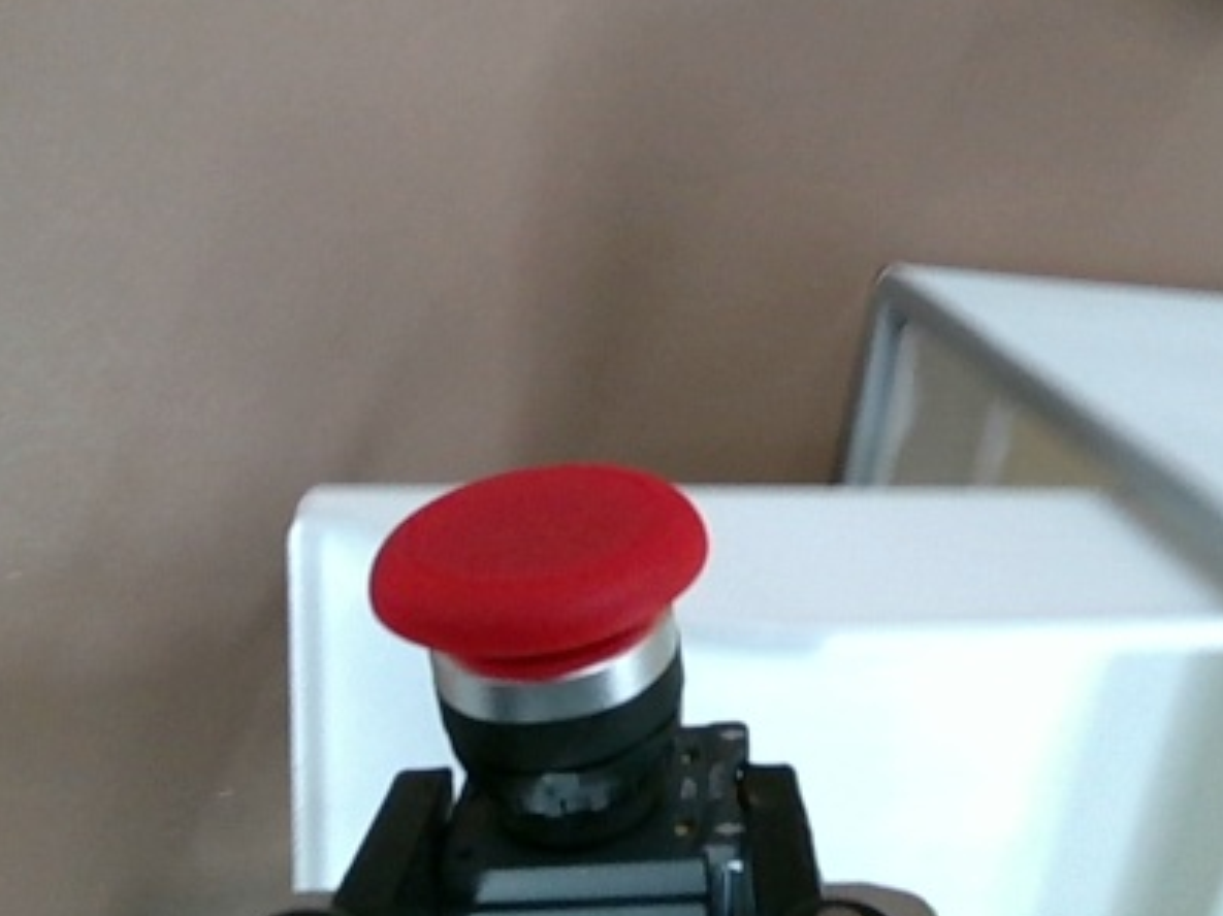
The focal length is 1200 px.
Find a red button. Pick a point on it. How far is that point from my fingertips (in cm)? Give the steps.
Where the fingertips would meet: at (594, 827), depth ~ 16.4 cm
Red button: at (530, 574), depth ~ 13.5 cm
Forward = object depth - fingertip depth = 13.5 - 16.4 = -2.9 cm
Right of the fingertips ~ -0.5 cm
Down from the fingertips ~ -3.9 cm
Straight-line distance = sqrt(forward**2 + right**2 + down**2) = sqrt((-2.9)**2 + (-0.5)**2 + (-3.9)**2) = 4.9 cm
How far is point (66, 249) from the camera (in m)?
0.345
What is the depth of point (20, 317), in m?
0.350
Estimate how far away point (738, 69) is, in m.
0.362
